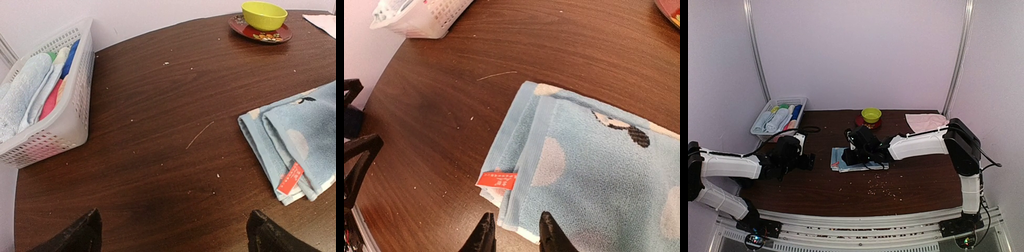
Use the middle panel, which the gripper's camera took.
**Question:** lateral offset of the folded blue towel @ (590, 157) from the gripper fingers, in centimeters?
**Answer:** right by 5.7cm

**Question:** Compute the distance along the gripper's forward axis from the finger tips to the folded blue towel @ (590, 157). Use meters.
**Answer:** 0.044m

